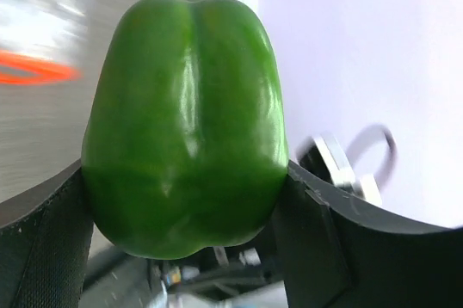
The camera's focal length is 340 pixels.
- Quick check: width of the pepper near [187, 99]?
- Approximately 2.4 inches
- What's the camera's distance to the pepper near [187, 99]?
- Approximately 3.9 inches
